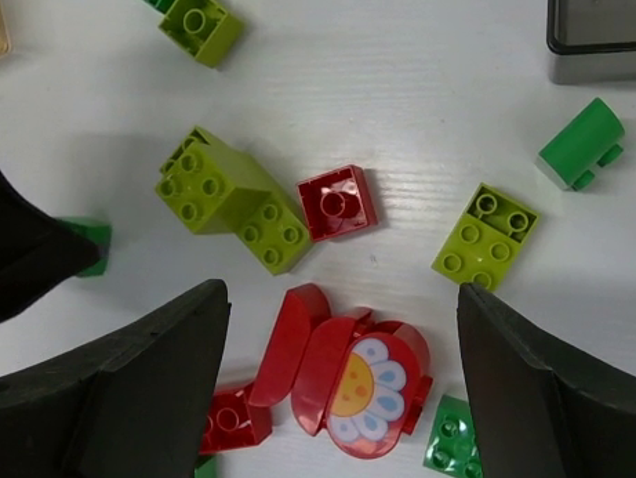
the flower length estimate (metres): 0.047
true width of the flower (metres): 0.032
the green brick at (x=197, y=22)_width (metres): 0.038
more remote of the flower and the green brick at (x=197, y=22): green brick
